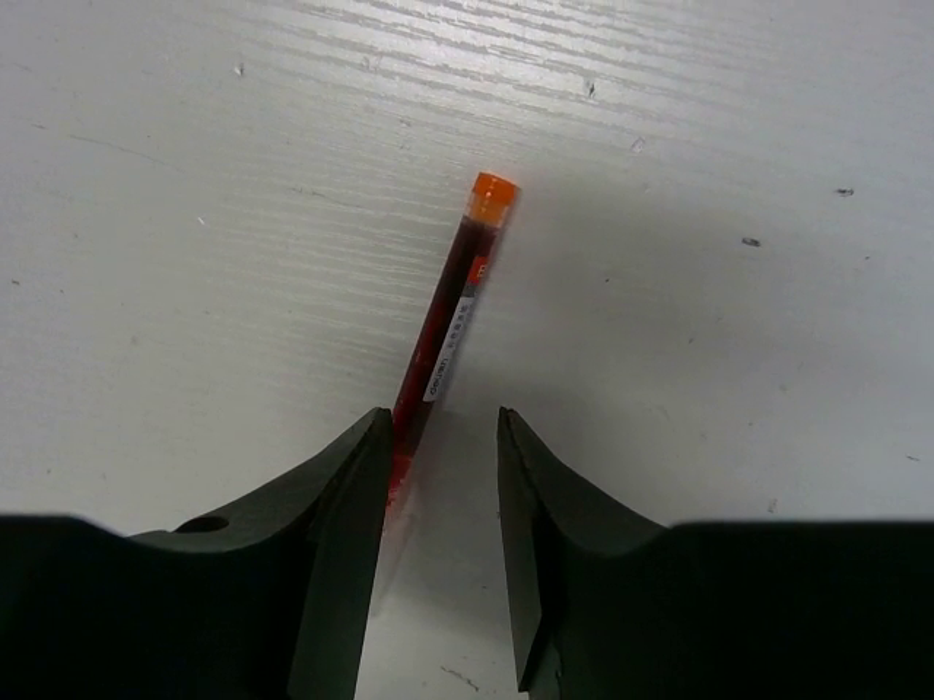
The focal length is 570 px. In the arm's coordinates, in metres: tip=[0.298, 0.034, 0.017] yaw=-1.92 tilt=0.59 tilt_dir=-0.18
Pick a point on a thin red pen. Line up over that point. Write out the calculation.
Thin red pen: at (445, 312)
Going straight down, the gripper lands at: (447, 410)
Offset right in the picture: about 0.001 m
Offset up in the picture: about 0.028 m
Picture right, in the arm's axes = (cos(yaw), sin(yaw)) = (cos(-1.92), sin(-1.92)) = (-0.342, -0.940)
Picture up, in the arm's axes = (-sin(yaw), cos(yaw)) = (0.940, -0.342)
Move = offset right * picture right + offset up * picture up = 0.001 * (-0.342, -0.940) + 0.028 * (0.940, -0.342) = (0.026, -0.011) m
Goal = tip + move = (0.298, 0.034) + (0.026, -0.011) = (0.324, 0.023) m
Length of the move = sqrt(0.026^2 + (-0.011)^2) = 0.028 m
Lined up to begin with (within 0.02 m)? 0.028 >= 0.02, so no
